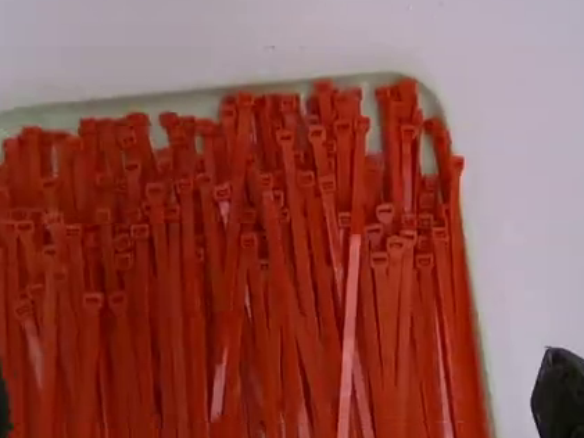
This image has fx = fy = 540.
[request] Not the pixel distance, the real one: how far is the pale tray seen at (93, 104) from the spot at (470, 56)?
a: 33.0 cm
b: 9.6 cm
c: 21.9 cm
d: 14.5 cm
[reply] c
[request] How far is the spot at (364, 269) from me, looking through this camera?
a: 28.3 cm
b: 43.2 cm
[reply] a
[request] What's the range from the camera to the pale tray seen at (93, 104)?
a: 56.5 cm
b: 28.7 cm
[reply] b
[request] So how far away from us is the spot at (47, 379) in this picture?
a: 26.8 cm
b: 6.7 cm
c: 13.4 cm
d: 3.4 cm
[reply] a
[request] Need depth of the spot at (282, 380) from the camera.
a: 19.2 cm
b: 27.7 cm
c: 13.3 cm
d: 39.9 cm
[reply] b
[request] How much depth separates the spot at (273, 374) from the spot at (470, 56)?
a: 4.3 cm
b: 8.3 cm
[reply] a
[request] camera to the spot at (344, 92) distance pls
a: 29.3 cm
b: 6.9 cm
c: 14.3 cm
d: 60.3 cm
[reply] a
